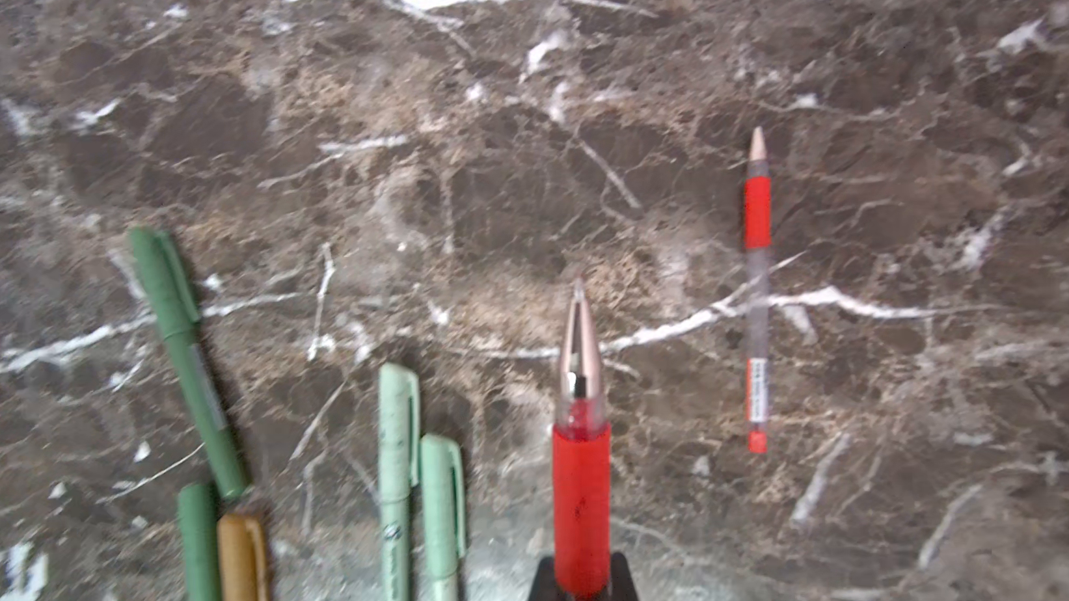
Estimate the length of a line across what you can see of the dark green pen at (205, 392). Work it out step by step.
Real size: about 13.5 cm
Endpoints: (144, 228), (243, 492)
Size in the image = sqrt((243 - 144)^2 + (492 - 228)^2) = 282 px
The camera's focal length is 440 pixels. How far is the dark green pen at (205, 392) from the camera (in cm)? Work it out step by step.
Distance = focal length * real size / size in the image = 440 * 13.5 / 282 = 21.1 cm
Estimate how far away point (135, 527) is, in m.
0.224
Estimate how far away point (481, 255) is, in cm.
21.5
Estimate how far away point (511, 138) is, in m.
0.218
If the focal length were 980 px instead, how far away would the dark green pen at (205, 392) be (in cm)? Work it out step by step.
Distance = focal length * real size / size in the image = 980 * 13.5 / 282 = 46.9 cm
